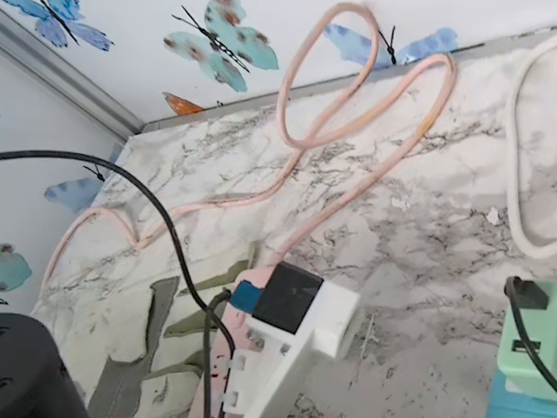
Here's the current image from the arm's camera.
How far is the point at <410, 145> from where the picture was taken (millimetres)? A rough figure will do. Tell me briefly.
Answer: I'd estimate 426 millimetres.
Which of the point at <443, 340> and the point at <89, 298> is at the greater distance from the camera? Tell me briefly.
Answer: Farther: the point at <89, 298>
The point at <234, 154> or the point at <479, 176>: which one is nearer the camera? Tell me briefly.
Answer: The point at <479, 176>, by the look of it.
